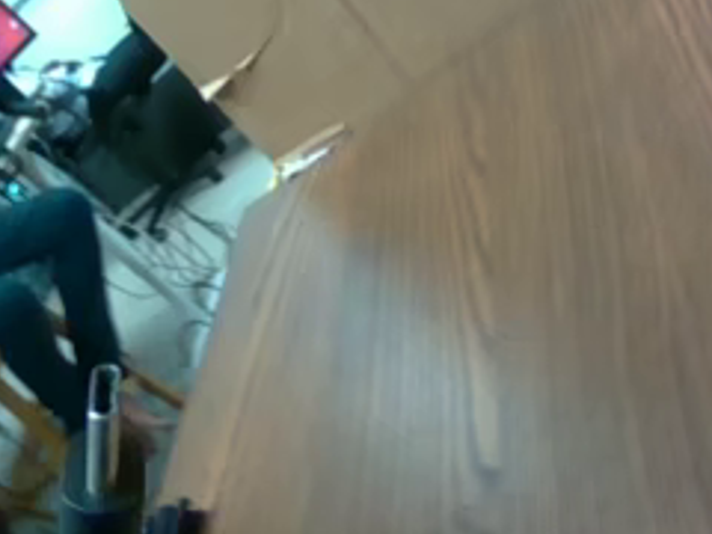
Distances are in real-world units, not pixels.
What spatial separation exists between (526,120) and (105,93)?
9.446 feet

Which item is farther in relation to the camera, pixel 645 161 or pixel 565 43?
pixel 565 43

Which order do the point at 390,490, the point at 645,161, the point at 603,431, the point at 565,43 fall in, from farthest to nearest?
the point at 565,43 → the point at 645,161 → the point at 390,490 → the point at 603,431

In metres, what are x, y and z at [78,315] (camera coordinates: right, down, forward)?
(-0.643, 0.114, 2.174)

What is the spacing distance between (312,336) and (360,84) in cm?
29.0

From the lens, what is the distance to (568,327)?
510 mm

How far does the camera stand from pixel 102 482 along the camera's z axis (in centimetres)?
7.7

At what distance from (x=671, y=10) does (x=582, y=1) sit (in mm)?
107

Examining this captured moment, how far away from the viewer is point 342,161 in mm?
859

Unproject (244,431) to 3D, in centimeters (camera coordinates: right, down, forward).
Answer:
(-7.4, 10.8, 63.4)

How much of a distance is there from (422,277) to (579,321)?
0.14 metres

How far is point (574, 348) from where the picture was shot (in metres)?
0.49

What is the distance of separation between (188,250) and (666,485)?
2896mm

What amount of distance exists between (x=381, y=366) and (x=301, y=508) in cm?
9.9

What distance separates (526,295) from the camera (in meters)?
0.55

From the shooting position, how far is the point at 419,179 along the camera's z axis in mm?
733

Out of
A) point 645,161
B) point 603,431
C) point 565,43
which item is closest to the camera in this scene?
point 603,431

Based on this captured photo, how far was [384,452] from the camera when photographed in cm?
52.5

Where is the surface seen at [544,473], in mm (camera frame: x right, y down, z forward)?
(78, 89, 446)

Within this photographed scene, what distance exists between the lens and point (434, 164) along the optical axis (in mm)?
735

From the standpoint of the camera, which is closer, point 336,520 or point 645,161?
point 336,520

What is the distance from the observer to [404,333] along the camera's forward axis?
0.60m
